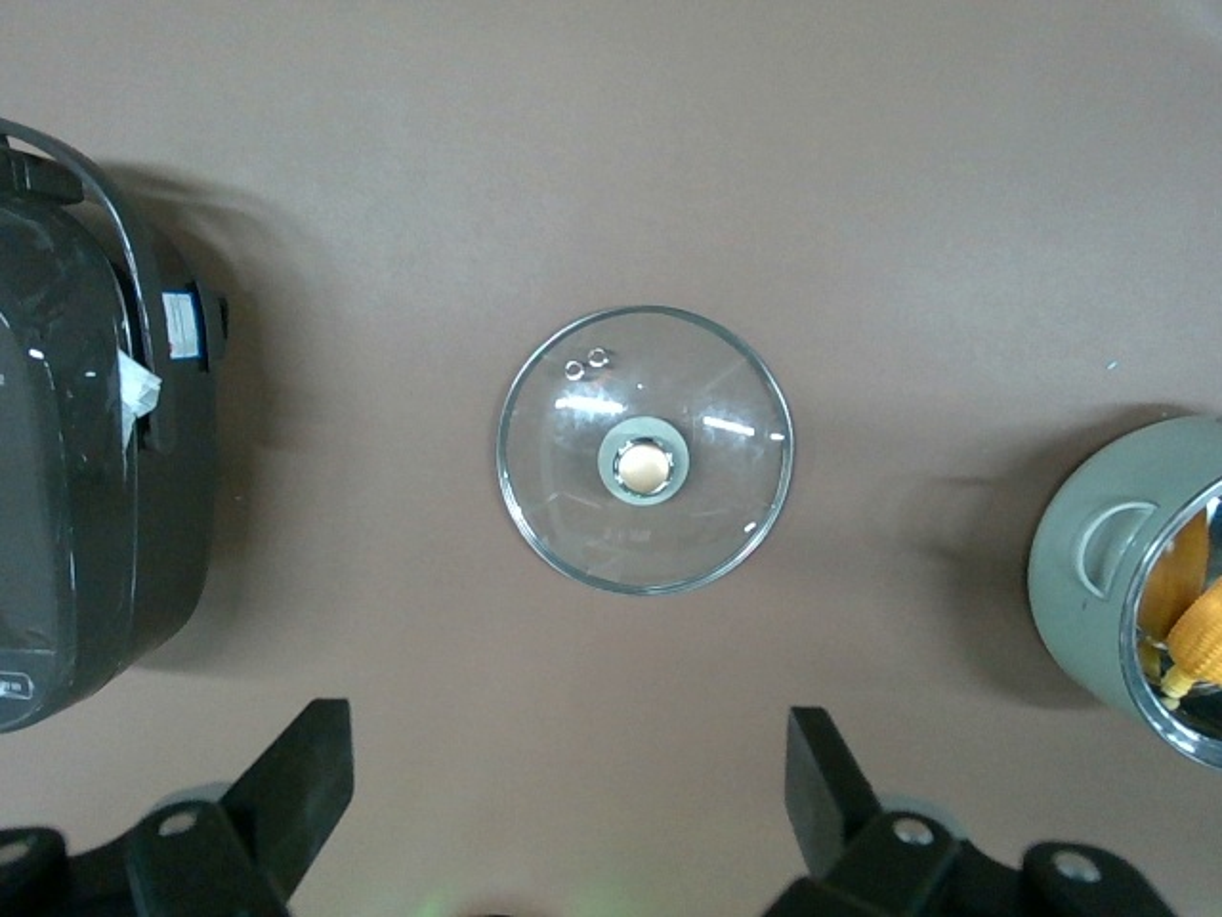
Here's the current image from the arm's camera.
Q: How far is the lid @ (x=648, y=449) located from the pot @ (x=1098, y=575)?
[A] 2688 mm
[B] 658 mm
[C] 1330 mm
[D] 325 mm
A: D
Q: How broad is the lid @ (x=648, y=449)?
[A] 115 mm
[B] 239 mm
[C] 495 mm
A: B
